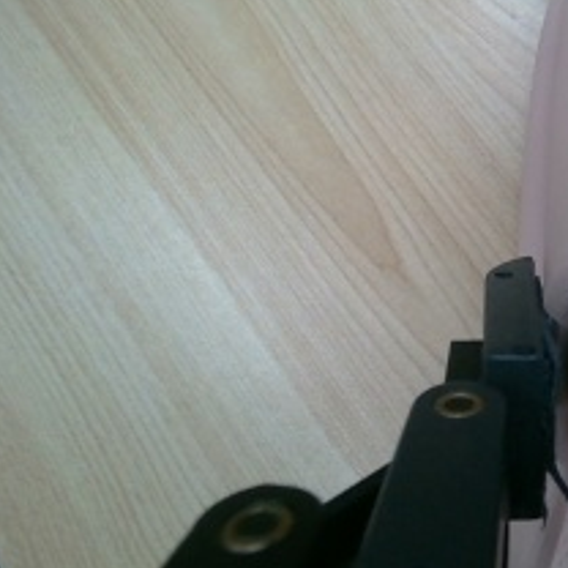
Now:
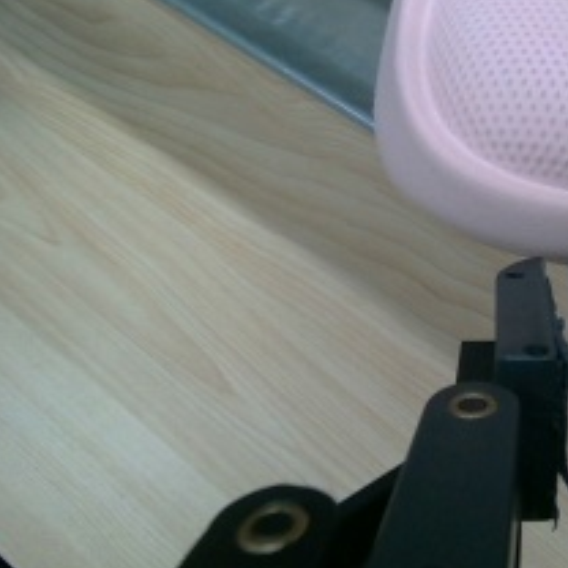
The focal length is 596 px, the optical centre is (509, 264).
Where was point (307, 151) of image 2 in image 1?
out of view
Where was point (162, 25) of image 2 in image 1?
out of view
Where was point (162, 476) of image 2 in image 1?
[247, 406]
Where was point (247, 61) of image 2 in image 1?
out of view
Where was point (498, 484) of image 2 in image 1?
on the gripper
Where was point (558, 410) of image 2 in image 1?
on the gripper
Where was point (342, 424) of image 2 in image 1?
out of view
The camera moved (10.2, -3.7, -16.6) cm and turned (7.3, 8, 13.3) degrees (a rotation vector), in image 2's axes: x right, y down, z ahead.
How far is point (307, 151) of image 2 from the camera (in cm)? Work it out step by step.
Same point in image 1: out of view, so can't triangulate
Depth: about 36.5 cm
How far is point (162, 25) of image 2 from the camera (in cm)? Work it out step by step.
Same point in image 1: out of view, so can't triangulate
Depth: about 39.7 cm
